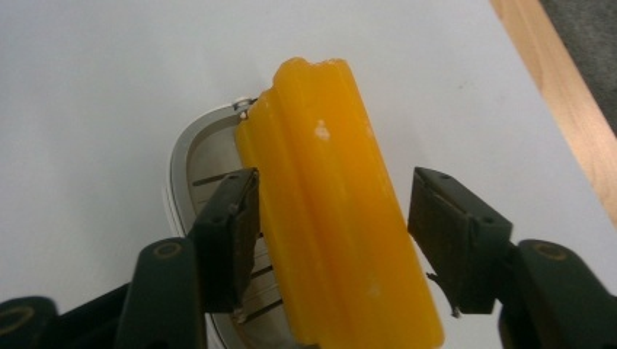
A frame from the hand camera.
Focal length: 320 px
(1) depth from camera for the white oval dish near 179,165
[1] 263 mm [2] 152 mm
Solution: [2] 152 mm
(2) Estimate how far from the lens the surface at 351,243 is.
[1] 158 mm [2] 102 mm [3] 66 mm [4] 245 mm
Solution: [2] 102 mm
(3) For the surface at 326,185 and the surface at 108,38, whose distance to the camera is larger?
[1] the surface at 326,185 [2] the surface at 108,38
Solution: [2] the surface at 108,38
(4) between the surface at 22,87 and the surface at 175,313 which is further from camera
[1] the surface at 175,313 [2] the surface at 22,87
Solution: [2] the surface at 22,87
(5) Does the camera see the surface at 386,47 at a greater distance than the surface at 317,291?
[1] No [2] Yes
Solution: [2] Yes
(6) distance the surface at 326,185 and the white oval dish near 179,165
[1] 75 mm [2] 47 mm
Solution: [1] 75 mm
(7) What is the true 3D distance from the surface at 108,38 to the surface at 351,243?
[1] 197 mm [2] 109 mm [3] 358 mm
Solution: [1] 197 mm
